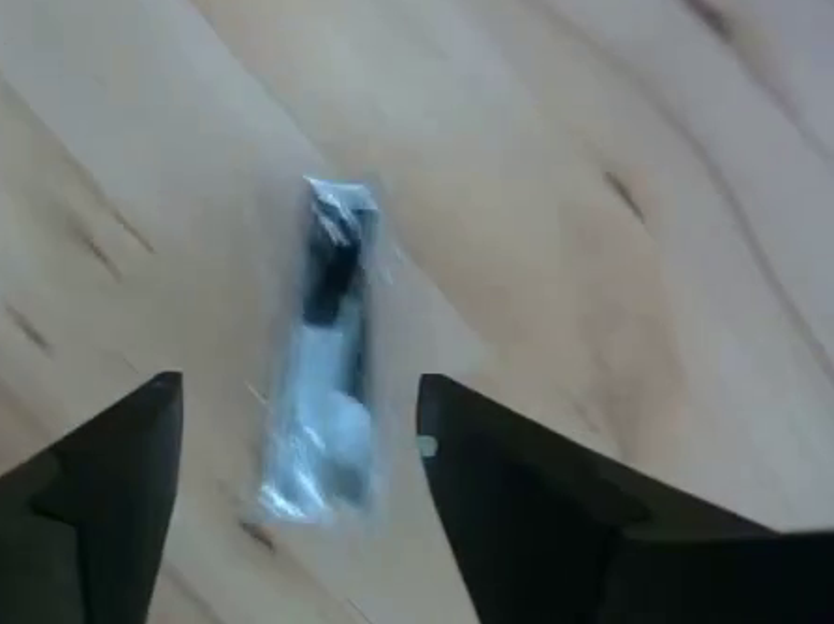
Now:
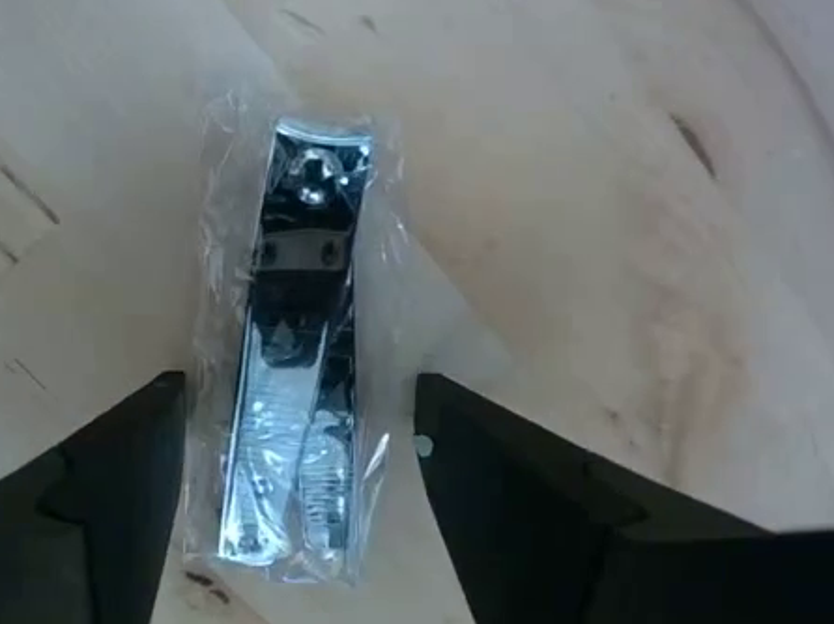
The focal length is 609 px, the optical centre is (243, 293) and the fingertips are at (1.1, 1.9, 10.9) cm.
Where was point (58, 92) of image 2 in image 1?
[159, 160]
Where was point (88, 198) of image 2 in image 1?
[178, 233]
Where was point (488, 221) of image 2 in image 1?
[467, 250]
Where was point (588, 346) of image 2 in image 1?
[551, 347]
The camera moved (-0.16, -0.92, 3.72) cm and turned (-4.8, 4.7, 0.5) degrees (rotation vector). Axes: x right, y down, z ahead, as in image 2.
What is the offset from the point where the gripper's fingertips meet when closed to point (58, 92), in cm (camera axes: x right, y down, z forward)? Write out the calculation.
Match in image 1: (159, 160)
Lens distortion: small
Without the rotation = (159, 160) rotated by (4.8, -4.7, -0.5) degrees = (103, 104)
Disparity in x = 103 - 58 = 45 px
Pixels from centre = 103 - 243 = -140 px
Depth = (focal length * move right - pixels from centre * move ahead) / disparity = (609 * (-0.16) - (-140) * 3.72) / 45 = (-97.44 - (-520.8)) / 45 = 423.36 / 45 = 9.4 cm
Right of the camera = (x - centre x) * depth / focal length = (58 - 243) * 9.4 / 609 = -2.9 cm
Down from the camera = (y - centre y) * depth / focal length = (92 - 293) * 9.4 / 609 = -3.1 cm
From the fingertips = (right, down, depth) - fingertips = (-2.9, -3.1, 9.4) - (1.1, 1.9, 10.9) = (-4.0, -5.0, -1.5) cm
Between the fingers? no
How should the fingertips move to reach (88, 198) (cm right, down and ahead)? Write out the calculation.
Match in image 1: (178, 233)
Lens distortion: small
Without the rotation = (178, 233) rotated by (4.8, -4.7, -0.5) degrees = (125, 181)
Disparity in x = 125 - 88 = 37 px
Pixels from centre = 125 - 243 = -118 px
Depth = (focal length * move right - pixels from centre * move ahead) / disparity = (609 * (-0.16) - (-118) * 3.72) / 37 = (-97.44 - (-438.96)) / 37 = 341.52 / 37 = 9.2 cm
Right of the camera = (x - centre x) * depth / focal length = (88 - 243) * 9.2 / 609 = -2.3 cm
Down from the camera = (y - centre y) * depth / focal length = (198 - 293) * 9.2 / 609 = -1.4 cm
From the fingertips = (right, down, depth) - fingertips = (-2.3, -1.4, 9.2) - (1.1, 1.9, 10.9) = (-3.4, -3.3, -1.7) cm
Between the fingers? no
